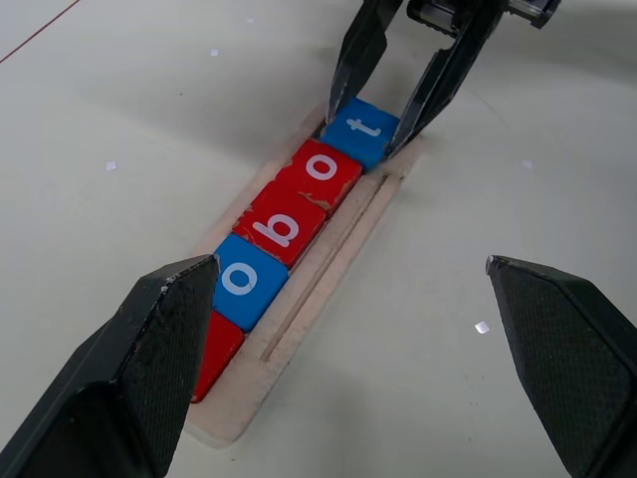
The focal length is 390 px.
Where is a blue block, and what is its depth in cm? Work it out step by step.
Pixel: (251, 279)
Endpoints: (218, 312), (261, 251)
Span in the image = √((261 − 218)² + (312 − 251)²) = 75 px
Real span ≈ 3.0 cm
Distance = focal length × real span / span in the image = 390 × 3.0 / 75 = 15.6 cm
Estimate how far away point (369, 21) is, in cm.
17.8
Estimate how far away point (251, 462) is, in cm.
13.8
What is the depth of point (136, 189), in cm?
18.9
